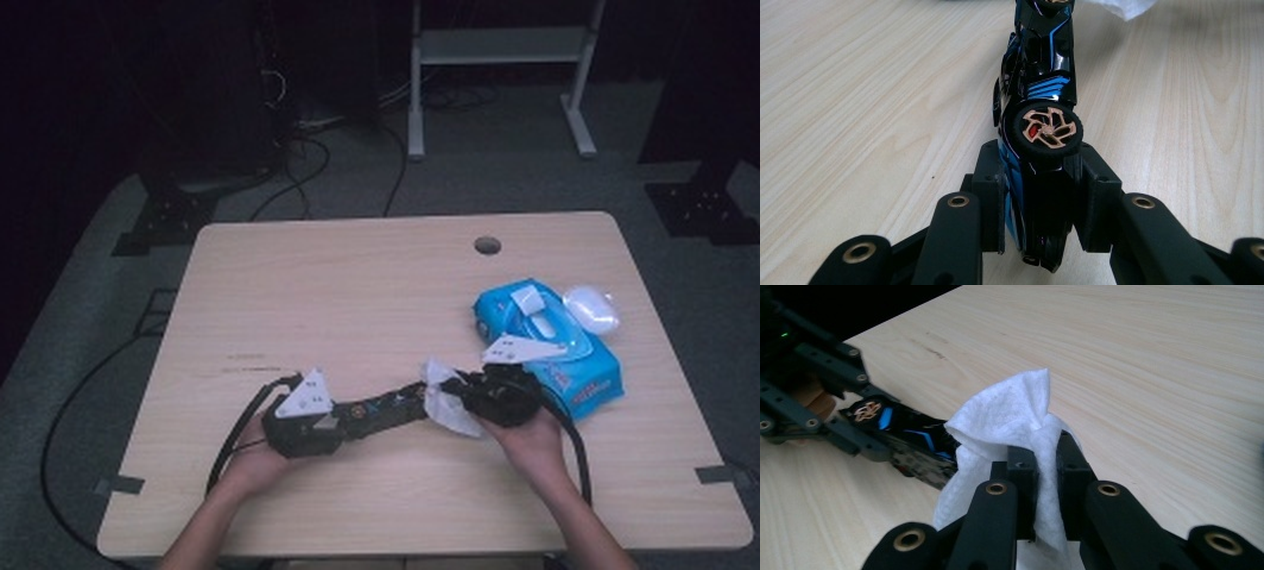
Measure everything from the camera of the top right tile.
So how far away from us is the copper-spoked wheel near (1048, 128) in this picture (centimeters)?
approx. 7.6 centimeters
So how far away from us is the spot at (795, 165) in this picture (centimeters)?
approx. 15.6 centimeters
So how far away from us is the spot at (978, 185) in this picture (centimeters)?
approx. 7.1 centimeters
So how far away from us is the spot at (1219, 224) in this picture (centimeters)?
approx. 12.3 centimeters
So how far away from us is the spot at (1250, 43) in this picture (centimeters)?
approx. 20.3 centimeters
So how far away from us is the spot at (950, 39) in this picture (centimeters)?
approx. 22.8 centimeters
